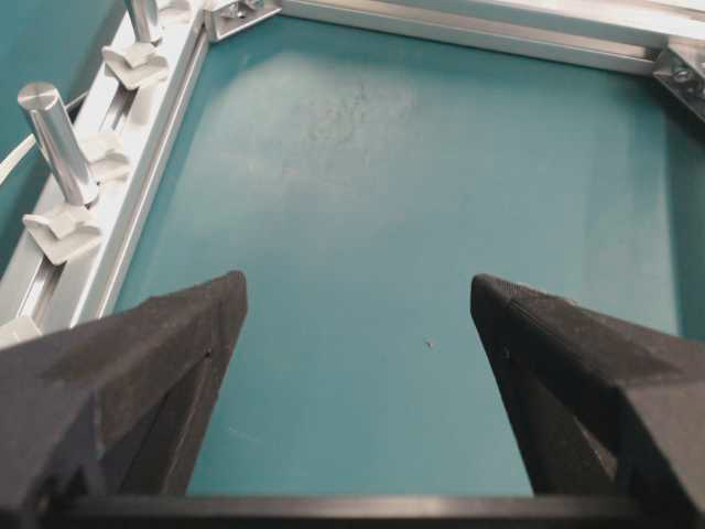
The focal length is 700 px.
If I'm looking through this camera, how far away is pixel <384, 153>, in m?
0.309
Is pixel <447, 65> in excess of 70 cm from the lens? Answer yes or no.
No.
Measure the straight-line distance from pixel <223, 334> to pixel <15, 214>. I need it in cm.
18.4
